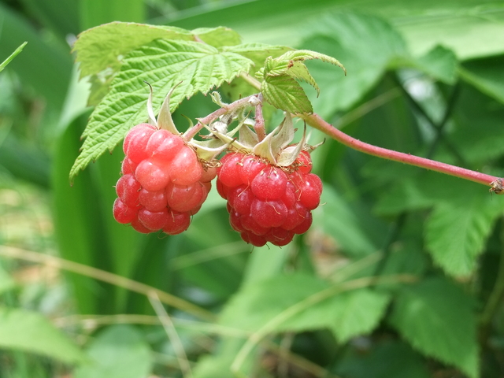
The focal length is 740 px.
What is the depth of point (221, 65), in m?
0.13
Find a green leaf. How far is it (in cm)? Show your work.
Location: (161, 79)
Edge pixels: (70, 172), (216, 49)
Size in the image = √((216 − 70)² + (172 − 49)²) = 191 px
Real size ≈ 3.3 cm
Depth = focal length × real size / size in the image = 740 × 3.3 / 191 = 12.8 cm
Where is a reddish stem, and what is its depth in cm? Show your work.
Location: (402, 156)
Edge pixels: (302, 116), (500, 187)
Size in the image = √((500 − 302)² + (187 − 116)²) = 210 px
Real size ≈ 3.4 cm
Depth = focal length × real size / size in the image = 740 × 3.4 / 210 = 12.0 cm
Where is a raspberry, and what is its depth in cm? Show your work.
Location: (160, 182)
Edge pixels: (156, 127), (164, 231)
Size in the image = √((164 − 156)² + (231 − 127)²) = 104 px
Real size ≈ 1.6 cm
Depth = focal length × real size / size in the image = 740 × 1.6 / 104 = 11.4 cm
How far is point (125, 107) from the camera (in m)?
0.13
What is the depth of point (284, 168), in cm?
12.2
